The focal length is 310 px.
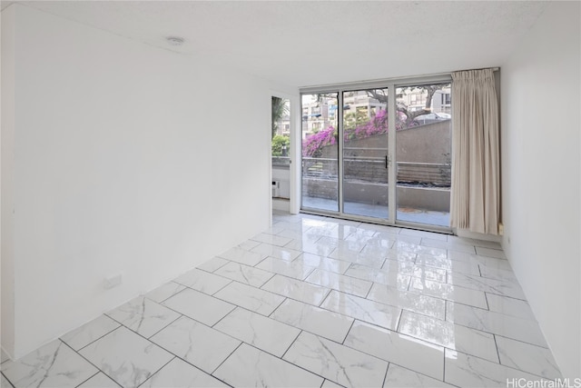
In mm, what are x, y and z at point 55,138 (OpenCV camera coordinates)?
(-1578, -372, 2068)

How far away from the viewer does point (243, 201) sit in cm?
404

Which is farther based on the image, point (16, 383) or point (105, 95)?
point (105, 95)

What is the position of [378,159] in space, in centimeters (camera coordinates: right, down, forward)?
(136, -54, 479)

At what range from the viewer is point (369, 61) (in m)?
3.37

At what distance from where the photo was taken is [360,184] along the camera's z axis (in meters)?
5.05

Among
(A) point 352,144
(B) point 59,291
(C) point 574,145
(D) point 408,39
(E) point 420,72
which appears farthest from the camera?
(A) point 352,144

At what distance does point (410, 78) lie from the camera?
4211mm

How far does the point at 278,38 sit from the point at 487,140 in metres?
2.82

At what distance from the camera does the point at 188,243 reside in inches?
126

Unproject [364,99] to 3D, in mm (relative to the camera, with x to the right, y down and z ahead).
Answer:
(1153, -1471, 4793)

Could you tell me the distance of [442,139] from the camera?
14.1 ft

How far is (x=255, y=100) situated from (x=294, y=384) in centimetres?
339

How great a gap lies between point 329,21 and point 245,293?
228cm

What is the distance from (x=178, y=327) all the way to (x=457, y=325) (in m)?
2.01

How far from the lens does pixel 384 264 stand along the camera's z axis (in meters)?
3.31

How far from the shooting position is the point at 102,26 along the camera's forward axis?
225 centimetres

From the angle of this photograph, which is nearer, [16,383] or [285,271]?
[16,383]

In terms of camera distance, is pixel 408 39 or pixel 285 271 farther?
pixel 285 271

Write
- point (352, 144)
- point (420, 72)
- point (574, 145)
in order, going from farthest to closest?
point (352, 144) > point (420, 72) > point (574, 145)

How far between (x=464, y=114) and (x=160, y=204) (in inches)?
146

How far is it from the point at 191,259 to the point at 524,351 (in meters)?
2.86

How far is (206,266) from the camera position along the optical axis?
3305mm
